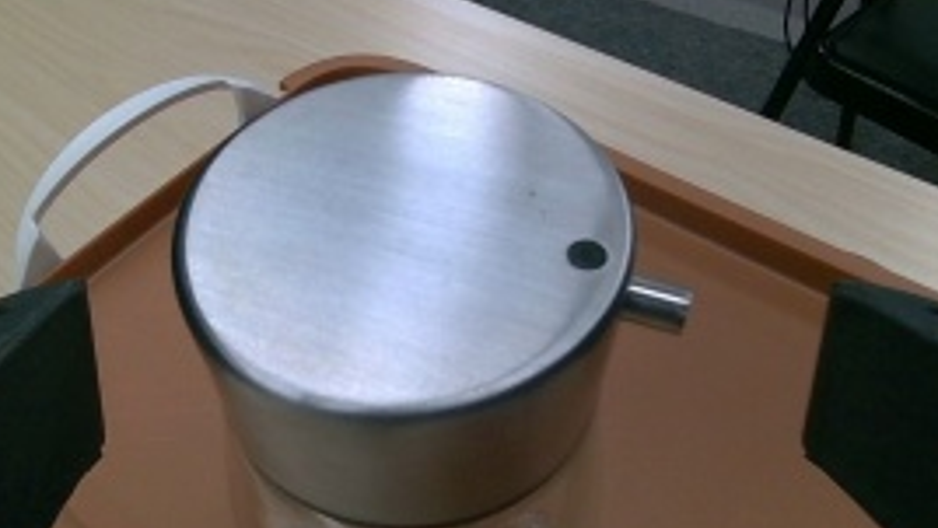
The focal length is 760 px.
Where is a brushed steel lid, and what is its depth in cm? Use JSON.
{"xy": [404, 260], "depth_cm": 8.1}
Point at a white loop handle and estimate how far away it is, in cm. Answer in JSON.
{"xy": [117, 131], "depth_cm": 21.2}
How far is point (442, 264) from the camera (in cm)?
8.0
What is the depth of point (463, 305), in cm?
7.6
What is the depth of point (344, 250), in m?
0.082
